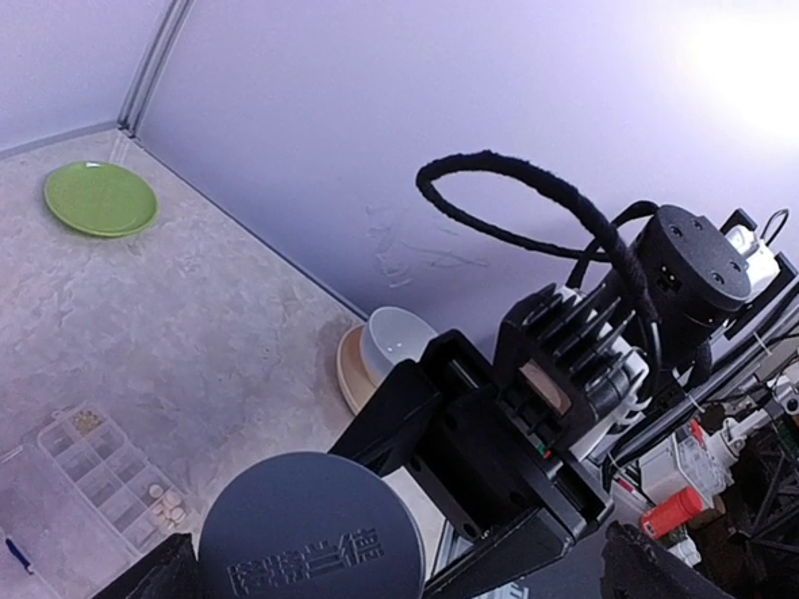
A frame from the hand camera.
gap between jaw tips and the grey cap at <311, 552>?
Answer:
0.8 inches
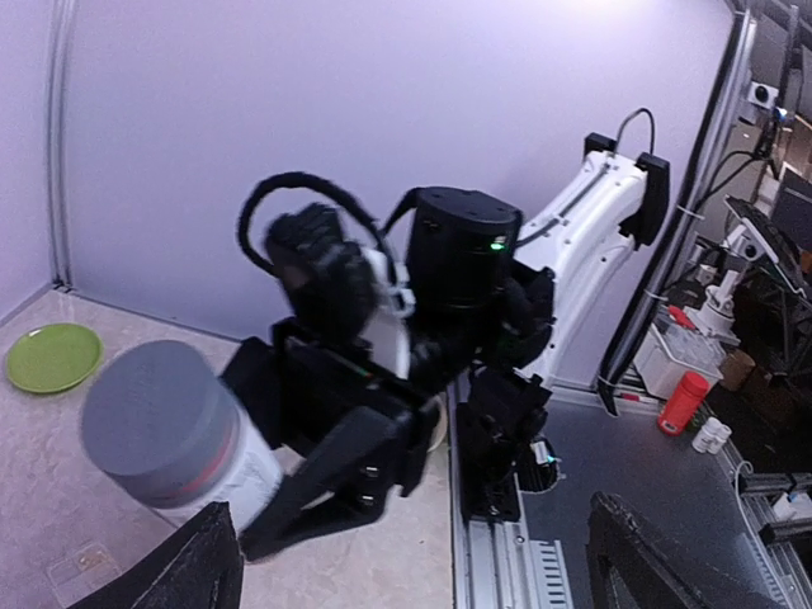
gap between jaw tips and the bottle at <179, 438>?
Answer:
2.7 inches
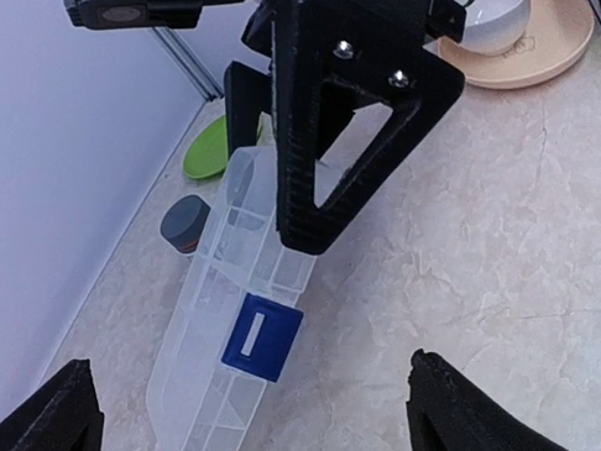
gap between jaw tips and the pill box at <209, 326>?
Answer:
3.0 inches
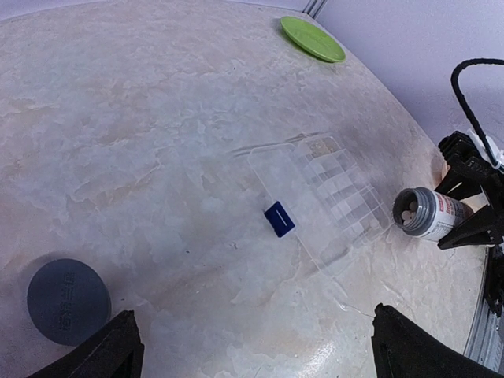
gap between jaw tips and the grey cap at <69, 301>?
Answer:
4.3 inches
